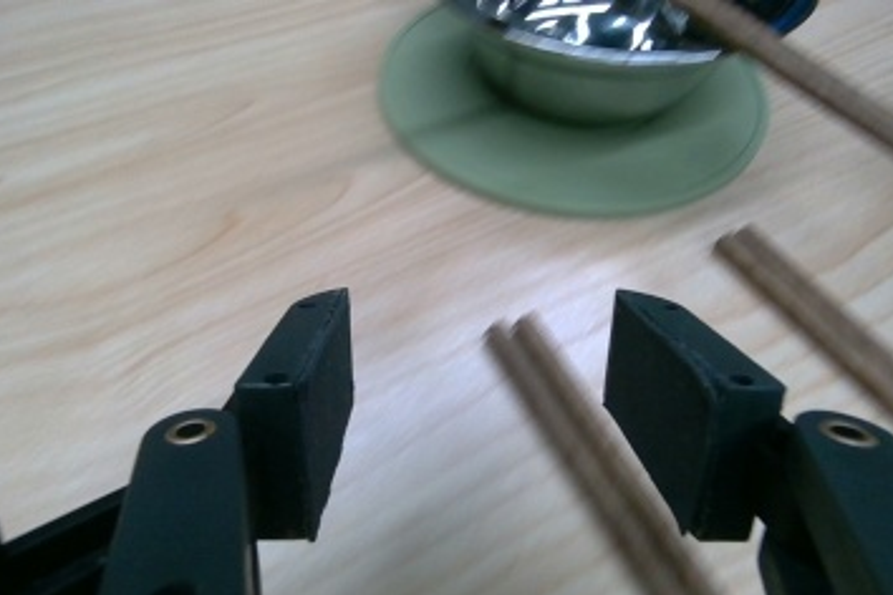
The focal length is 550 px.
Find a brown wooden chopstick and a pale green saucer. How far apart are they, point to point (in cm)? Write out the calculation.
Brown wooden chopstick: pixel (594, 462), depth ≈ 13.9 cm
Pale green saucer: pixel (609, 170), depth ≈ 19.9 cm
Offset in the image plane ≈ 9.2 cm
Depth offset = 19.9 - 13.9 = 6.0 cm
Total distance = √(offset in the image plane² + depth offset²) = √(9.2² + 6.0²) = 11.0 cm
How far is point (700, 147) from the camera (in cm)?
20.6
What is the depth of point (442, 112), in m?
0.218
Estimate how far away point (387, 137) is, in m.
0.217
